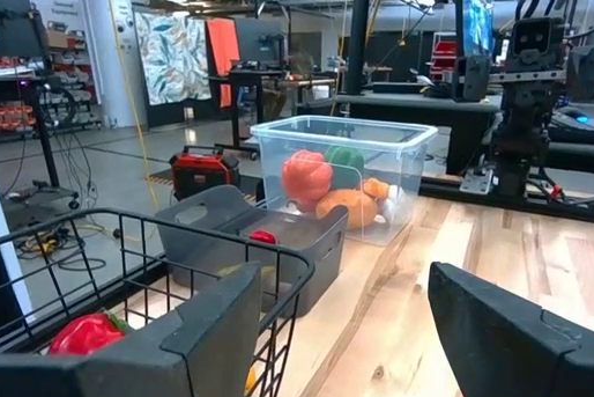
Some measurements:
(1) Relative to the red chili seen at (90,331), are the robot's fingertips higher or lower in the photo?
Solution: Higher.
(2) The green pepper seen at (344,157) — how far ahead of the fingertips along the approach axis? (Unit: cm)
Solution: Roughly 40.0 centimeters.
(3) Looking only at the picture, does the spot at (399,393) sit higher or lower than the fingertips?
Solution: Lower.
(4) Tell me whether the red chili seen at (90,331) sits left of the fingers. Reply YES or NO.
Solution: YES
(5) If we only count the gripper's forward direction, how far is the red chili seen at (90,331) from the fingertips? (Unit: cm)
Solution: About 11.7 centimeters.
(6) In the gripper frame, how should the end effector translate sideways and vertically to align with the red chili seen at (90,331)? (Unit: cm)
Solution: 16.5 centimeters to the left and 11.1 centimeters down.
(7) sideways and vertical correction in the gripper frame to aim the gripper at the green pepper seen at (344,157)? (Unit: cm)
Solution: 3.1 centimeters to the right and 4.8 centimeters down.
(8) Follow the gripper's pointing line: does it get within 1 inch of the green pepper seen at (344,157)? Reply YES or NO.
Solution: NO
